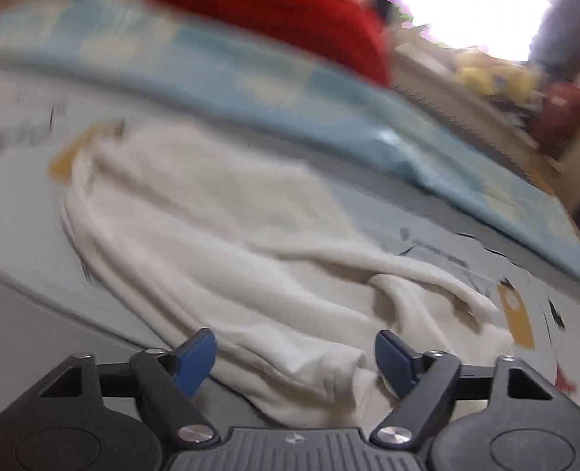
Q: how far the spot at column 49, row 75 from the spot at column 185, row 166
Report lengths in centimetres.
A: 37.6 cm
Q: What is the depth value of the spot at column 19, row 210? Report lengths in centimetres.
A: 24.9 cm
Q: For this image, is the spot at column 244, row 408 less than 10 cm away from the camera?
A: no
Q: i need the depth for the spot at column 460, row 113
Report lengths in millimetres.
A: 1123 mm
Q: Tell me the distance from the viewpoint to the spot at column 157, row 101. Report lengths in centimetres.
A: 46.2 cm
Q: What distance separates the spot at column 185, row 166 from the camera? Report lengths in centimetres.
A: 33.4 cm
